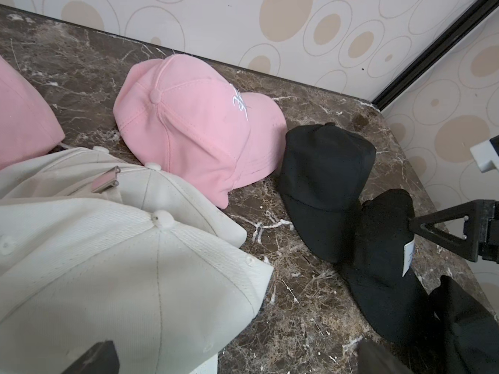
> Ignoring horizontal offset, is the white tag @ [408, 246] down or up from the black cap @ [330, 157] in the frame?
Down.
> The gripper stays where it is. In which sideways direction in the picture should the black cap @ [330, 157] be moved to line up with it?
Left.
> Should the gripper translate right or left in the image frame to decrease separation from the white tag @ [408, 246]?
Right.
